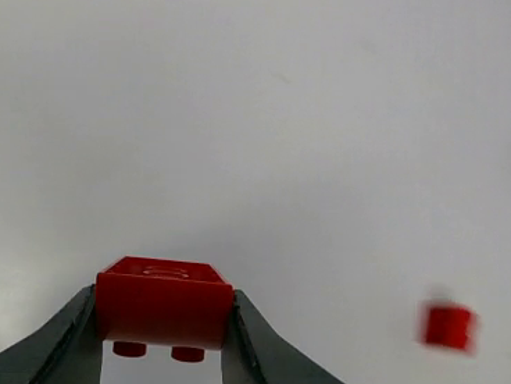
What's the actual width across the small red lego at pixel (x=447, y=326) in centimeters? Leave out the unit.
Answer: 3.5
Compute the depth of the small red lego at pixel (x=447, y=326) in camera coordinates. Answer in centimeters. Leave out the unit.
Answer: 40.4
